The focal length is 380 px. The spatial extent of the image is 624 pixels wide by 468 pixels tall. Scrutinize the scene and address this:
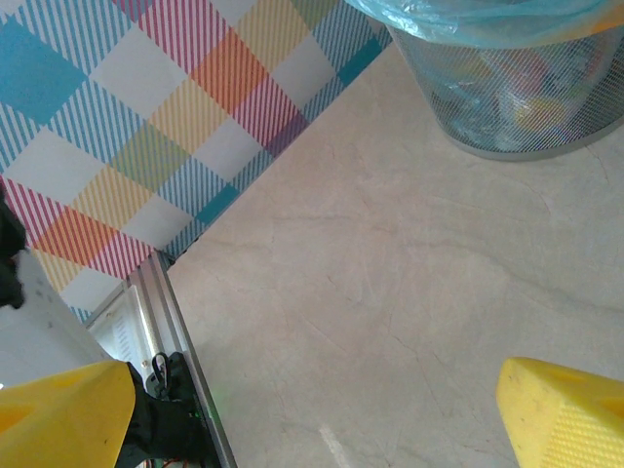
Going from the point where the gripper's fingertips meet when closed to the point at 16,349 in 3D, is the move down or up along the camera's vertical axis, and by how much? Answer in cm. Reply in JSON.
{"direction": "down", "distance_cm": 4.0}

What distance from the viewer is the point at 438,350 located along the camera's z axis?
1.184ft

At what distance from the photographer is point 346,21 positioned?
0.593 m

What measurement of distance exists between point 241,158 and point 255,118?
0.073 m

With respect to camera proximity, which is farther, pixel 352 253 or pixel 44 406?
pixel 352 253

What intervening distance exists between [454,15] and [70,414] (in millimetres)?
256

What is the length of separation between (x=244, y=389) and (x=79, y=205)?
365 mm

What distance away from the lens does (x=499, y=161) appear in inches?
16.05

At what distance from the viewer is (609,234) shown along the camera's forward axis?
32.7 cm

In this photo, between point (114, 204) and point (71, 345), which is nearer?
point (71, 345)

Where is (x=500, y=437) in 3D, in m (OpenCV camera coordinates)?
(0.157, 0.164, 0.307)

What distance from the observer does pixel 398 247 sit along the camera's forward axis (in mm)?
429

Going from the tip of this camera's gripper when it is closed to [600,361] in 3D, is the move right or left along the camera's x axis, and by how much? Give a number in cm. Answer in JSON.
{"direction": "right", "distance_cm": 22.6}

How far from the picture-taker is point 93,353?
0.308 metres

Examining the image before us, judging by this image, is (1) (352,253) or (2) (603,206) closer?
(2) (603,206)

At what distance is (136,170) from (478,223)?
477 mm

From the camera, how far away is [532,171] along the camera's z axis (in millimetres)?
384

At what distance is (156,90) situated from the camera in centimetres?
51.9

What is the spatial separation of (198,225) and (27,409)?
0.646 metres

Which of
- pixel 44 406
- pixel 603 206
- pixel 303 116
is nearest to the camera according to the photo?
pixel 44 406

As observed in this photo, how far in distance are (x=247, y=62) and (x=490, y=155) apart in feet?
1.190

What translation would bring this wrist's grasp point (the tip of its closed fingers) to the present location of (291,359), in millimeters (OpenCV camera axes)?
(-20, 108, 349)

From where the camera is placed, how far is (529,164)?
38.9cm

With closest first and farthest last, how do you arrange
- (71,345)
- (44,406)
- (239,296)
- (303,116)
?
(44,406) → (71,345) → (239,296) → (303,116)

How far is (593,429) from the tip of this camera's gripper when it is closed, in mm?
55

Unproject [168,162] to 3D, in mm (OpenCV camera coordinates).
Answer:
(-216, -113, 592)

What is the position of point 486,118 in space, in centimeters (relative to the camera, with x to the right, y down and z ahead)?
(16.4, -10.8, 35.1)
